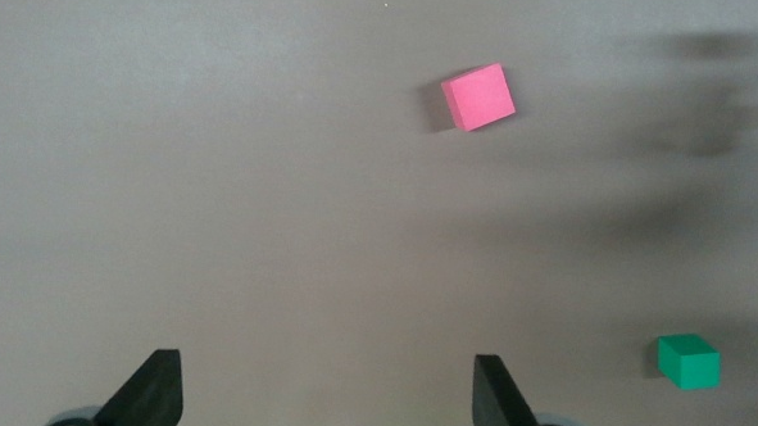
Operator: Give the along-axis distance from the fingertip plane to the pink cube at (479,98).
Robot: 15.8 inches.
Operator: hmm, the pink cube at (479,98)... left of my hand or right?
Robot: Right.
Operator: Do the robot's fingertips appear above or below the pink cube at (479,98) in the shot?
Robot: Below.
